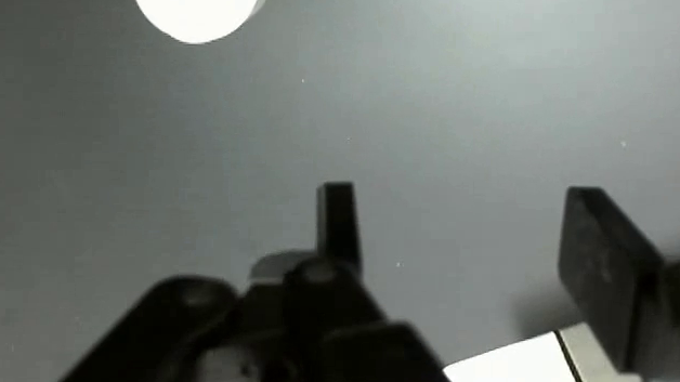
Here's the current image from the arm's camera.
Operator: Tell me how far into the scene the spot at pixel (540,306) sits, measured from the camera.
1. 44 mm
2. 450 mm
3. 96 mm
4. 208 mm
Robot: 2. 450 mm
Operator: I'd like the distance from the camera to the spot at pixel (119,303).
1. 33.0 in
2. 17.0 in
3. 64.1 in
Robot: 2. 17.0 in
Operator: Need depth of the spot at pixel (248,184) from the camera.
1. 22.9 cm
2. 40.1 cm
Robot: 2. 40.1 cm
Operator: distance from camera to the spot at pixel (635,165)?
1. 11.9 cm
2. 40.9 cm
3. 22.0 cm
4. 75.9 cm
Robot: 2. 40.9 cm
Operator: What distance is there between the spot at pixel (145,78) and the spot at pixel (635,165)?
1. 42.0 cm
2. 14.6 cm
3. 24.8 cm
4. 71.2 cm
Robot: 3. 24.8 cm
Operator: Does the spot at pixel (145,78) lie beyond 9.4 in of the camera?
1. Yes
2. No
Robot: 1. Yes
